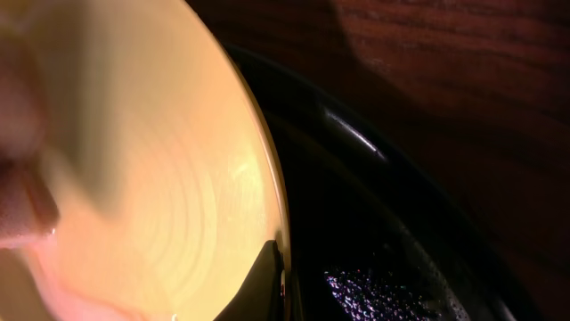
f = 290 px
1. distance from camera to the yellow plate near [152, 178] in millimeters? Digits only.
122
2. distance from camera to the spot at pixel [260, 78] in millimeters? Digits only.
103
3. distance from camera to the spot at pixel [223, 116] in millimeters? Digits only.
98
